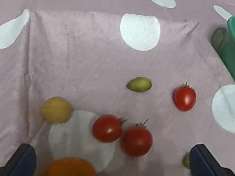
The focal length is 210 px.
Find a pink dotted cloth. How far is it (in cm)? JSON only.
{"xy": [81, 44], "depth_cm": 27.3}
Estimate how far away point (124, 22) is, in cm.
30.3
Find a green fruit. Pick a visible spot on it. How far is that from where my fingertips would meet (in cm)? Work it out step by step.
Where the fingertips would meet: pixel (115, 144), depth ≈ 13.1 cm
Green fruit: pixel (139, 84), depth ≈ 25.1 cm
Forward = object depth - fingertip depth = 25.1 - 13.1 = 12.0 cm
Right of the fingertips ≈ 2.9 cm
Down from the fingertips ≈ -4.1 cm
Straight-line distance = √(forward² + right² + down²) = √(12.0² + 2.9² + (-4.1)²) = 13.0 cm
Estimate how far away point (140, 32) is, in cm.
31.2
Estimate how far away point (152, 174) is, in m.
0.20
